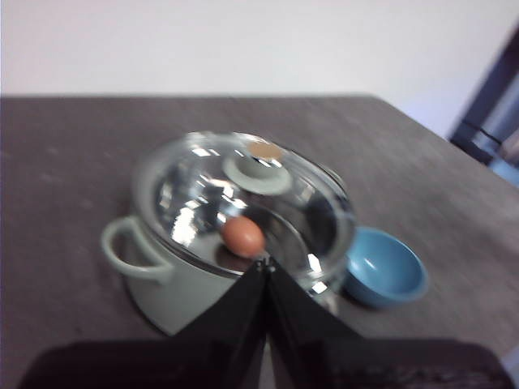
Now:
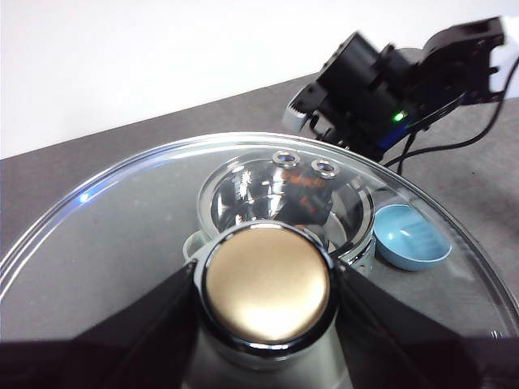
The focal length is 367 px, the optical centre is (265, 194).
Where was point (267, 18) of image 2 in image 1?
[245, 19]
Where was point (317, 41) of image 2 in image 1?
[289, 61]
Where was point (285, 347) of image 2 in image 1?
moved
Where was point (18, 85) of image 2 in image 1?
out of view
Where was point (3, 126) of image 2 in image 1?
out of view
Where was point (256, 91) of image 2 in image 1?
[217, 94]
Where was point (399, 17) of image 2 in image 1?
[367, 61]
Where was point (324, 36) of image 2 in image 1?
[297, 58]
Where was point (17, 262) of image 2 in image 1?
out of view
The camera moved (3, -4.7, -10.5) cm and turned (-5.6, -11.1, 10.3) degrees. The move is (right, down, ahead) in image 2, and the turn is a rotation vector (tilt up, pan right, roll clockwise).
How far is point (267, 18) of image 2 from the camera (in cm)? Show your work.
Same point in image 1: (245, 19)
Lens distortion: small
Corrected for the turn = (245, 19) rotated by (5.6, 11.1, -10.3) degrees = (281, -27)
Parallax in y = -27 - 18 = -45 px
Pixels from centre = -27 - 194 = -221 px
Depth = (focal length * move down - pixels from centre * move ahead) / parallax = (367 * (-4.7) - (-221) * (-10.5)) / (-45) = (-1724.9 - 2320.5) / (-45) = -4045.4 / (-45) = 89.9 cm
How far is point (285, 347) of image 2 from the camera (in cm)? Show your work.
Same point in image 1: it moved, so can't triangulate
Depth by eye ~ 9.4 cm
